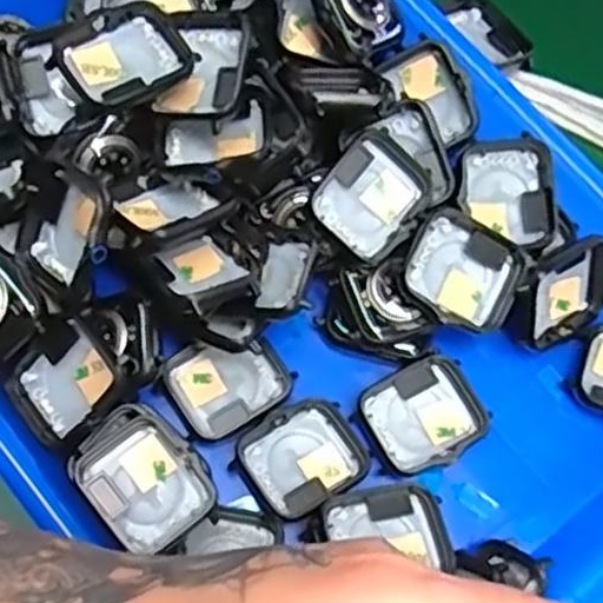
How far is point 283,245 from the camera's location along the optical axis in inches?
12.06

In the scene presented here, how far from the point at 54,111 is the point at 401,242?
141mm

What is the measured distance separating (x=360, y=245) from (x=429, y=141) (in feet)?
0.173

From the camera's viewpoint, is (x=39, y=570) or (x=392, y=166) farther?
(x=392, y=166)

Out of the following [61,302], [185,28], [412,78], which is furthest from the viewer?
[412,78]

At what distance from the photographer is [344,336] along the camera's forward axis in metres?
0.312

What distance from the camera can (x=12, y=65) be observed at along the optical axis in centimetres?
30.0

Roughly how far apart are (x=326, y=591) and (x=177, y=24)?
0.221 m

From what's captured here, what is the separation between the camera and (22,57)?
30.3cm

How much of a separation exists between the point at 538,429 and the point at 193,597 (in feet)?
0.607

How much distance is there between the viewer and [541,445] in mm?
316

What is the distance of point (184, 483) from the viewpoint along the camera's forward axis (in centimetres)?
27.5

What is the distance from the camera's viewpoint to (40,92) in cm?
30.3

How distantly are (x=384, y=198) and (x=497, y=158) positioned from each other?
0.048 m

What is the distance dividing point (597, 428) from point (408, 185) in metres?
0.120

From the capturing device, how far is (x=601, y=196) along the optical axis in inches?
12.94

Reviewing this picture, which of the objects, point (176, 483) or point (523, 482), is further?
point (523, 482)

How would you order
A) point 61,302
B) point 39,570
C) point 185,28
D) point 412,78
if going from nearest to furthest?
point 39,570 → point 61,302 → point 185,28 → point 412,78

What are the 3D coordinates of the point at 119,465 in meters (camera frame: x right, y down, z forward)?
(-0.064, 0.058, 0.272)

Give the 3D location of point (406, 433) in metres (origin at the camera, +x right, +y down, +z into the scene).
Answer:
(0.040, 0.051, 0.306)

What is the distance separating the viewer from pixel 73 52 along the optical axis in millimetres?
291

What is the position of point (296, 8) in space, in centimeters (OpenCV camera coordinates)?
(-0.3, -12.1, 34.7)

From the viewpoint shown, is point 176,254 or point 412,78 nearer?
point 176,254
